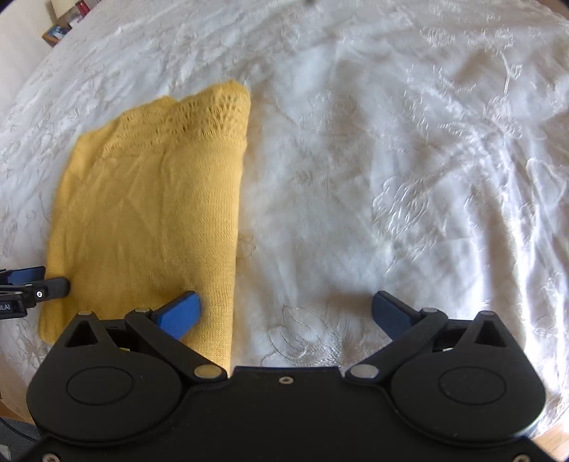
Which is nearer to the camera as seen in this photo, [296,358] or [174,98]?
[296,358]

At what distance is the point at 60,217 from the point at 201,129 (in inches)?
6.40

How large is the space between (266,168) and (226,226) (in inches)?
2.17

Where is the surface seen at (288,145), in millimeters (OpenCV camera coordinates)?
(1, -63, 189)

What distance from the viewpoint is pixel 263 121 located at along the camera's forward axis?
201mm

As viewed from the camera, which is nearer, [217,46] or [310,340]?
[310,340]

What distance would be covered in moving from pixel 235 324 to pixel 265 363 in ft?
0.096

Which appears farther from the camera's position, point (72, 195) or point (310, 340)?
point (72, 195)

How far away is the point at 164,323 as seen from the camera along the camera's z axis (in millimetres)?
92

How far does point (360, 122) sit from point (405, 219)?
83 mm

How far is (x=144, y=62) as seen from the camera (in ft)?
0.946

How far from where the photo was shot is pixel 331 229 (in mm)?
160

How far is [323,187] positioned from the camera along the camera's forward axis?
17.1 centimetres

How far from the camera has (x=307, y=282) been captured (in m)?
0.153

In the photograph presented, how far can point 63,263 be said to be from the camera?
166mm

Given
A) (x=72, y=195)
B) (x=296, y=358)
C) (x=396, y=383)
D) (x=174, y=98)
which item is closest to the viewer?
(x=396, y=383)

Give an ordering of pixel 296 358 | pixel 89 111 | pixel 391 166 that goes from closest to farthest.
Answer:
pixel 296 358
pixel 391 166
pixel 89 111

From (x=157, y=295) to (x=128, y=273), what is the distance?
0.029 metres

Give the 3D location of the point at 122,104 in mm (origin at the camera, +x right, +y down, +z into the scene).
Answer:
(-207, -160, 257)

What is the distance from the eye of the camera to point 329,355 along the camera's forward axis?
13.6 cm

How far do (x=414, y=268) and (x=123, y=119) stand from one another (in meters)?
0.285

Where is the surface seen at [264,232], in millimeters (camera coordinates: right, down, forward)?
(-15, 0, 168)

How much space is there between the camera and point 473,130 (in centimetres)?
17.0
